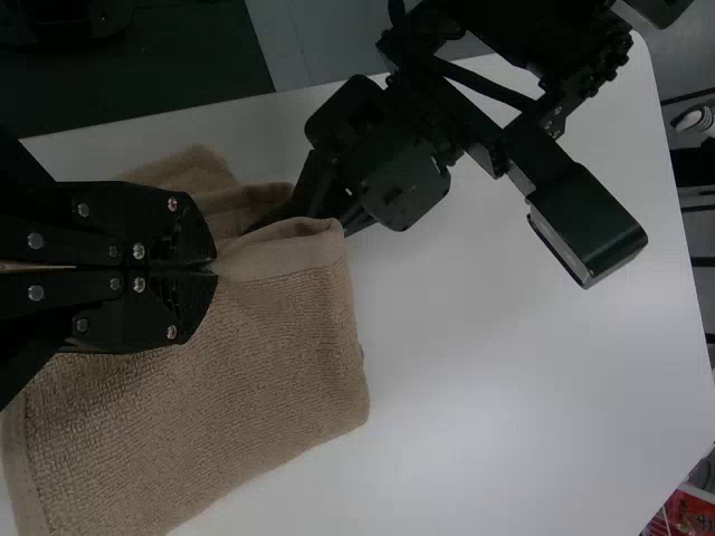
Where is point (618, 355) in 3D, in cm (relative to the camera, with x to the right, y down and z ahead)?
(30.7, 10.9, 52.4)

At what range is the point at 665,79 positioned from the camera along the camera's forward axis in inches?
82.08

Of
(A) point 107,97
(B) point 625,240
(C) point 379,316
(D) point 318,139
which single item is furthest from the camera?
(A) point 107,97

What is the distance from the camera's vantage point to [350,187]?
0.736ft

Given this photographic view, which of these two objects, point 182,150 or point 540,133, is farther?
point 182,150

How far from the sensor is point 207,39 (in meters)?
0.739

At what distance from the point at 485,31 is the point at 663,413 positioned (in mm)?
571

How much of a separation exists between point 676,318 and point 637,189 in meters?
0.192

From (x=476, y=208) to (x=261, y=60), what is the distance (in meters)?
0.563

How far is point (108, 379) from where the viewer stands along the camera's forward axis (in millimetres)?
210

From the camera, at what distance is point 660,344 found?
57.1cm

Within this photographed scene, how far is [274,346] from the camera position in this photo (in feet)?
0.842

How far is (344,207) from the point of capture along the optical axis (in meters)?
0.248

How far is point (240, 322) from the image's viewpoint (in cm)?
24.3

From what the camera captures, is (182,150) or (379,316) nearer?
(182,150)

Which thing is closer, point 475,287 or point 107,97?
point 475,287

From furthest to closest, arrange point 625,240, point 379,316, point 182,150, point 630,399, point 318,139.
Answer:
point 630,399
point 379,316
point 182,150
point 318,139
point 625,240

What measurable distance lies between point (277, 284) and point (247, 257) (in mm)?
23

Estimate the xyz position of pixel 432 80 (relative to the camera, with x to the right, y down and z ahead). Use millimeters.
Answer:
(36, -95, 225)

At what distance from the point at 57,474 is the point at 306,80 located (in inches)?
46.41

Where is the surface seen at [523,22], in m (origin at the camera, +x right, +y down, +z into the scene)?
(0.081, -0.123, 0.221)

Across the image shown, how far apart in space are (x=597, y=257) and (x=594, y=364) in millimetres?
380

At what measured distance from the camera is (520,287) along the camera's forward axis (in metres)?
0.442
